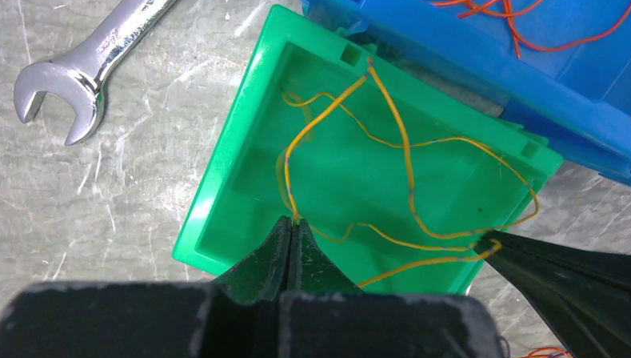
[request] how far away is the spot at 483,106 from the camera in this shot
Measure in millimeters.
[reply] That's 221 mm.
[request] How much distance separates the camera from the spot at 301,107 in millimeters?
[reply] Looks like 215 mm.
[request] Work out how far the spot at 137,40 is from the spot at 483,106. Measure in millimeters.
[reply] They're about 214 mm apart.
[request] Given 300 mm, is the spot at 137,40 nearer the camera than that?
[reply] yes
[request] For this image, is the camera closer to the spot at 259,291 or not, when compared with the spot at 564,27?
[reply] yes
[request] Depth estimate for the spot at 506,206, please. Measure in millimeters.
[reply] It's 198 mm away.
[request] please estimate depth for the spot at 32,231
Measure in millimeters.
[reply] Its depth is about 235 mm.
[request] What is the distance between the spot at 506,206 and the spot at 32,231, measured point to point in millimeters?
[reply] Roughly 311 mm in a straight line.
